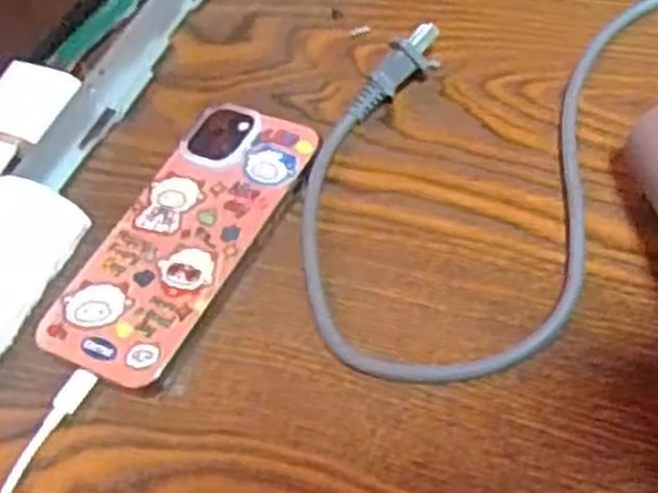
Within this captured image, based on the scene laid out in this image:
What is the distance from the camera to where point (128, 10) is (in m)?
0.509

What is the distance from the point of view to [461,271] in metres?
0.366

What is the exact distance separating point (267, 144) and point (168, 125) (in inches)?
2.63

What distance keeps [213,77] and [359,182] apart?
0.386 feet

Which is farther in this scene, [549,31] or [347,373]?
[549,31]

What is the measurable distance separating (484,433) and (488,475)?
0.054 feet

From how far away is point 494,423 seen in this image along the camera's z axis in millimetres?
323

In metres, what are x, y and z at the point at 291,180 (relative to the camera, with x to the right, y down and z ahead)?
(-0.015, -0.030, 0.413)

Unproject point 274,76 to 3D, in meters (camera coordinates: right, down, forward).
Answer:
(-0.025, -0.087, 0.463)

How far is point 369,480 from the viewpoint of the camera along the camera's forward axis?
330 mm

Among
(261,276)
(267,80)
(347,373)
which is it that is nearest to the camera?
(347,373)

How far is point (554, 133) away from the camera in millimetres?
387

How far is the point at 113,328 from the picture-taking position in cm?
39.8

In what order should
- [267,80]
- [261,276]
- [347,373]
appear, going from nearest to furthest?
1. [347,373]
2. [261,276]
3. [267,80]

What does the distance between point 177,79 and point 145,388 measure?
7.07 inches

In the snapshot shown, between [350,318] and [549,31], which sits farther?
[549,31]

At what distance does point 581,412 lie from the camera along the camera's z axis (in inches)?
12.30

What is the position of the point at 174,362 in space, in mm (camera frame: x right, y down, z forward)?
(-61, 49, 386)

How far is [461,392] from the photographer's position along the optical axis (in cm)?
33.6

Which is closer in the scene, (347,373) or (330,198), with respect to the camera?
(347,373)

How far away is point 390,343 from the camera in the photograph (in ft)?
1.175

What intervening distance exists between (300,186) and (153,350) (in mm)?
96

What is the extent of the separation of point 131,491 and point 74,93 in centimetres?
21.2
